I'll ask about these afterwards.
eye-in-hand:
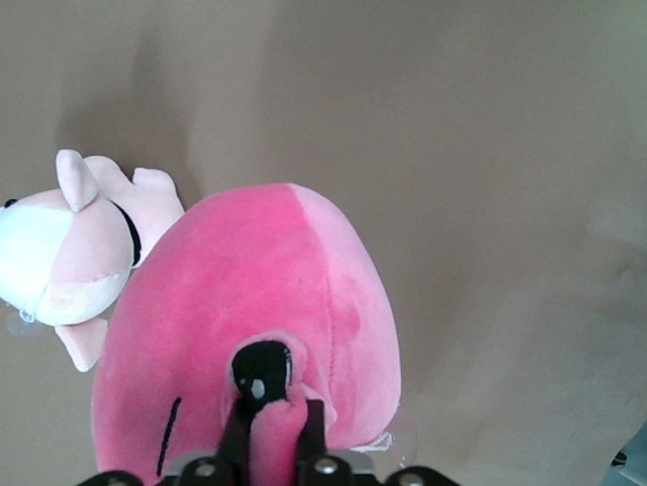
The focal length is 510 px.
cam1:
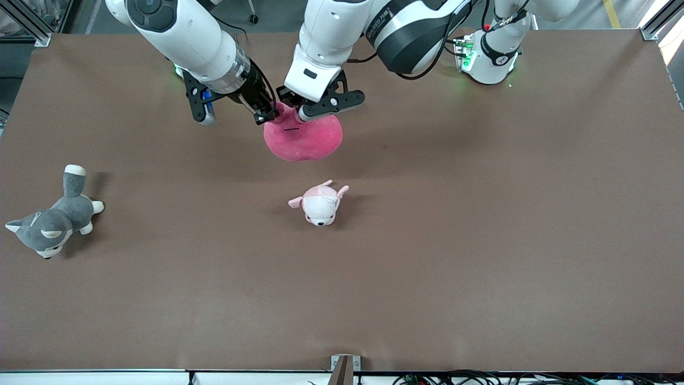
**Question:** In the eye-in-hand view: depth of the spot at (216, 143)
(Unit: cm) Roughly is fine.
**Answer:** 50

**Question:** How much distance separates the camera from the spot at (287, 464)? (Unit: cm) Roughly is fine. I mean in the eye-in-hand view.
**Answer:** 13

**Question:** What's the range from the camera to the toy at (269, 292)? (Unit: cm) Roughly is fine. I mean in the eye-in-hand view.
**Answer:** 18

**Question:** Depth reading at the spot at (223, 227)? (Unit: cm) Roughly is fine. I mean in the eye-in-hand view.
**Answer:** 20

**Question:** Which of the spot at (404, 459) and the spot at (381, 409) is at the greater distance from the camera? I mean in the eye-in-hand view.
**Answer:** spot at (404, 459)

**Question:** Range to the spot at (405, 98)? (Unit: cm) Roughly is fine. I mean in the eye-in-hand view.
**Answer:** 51

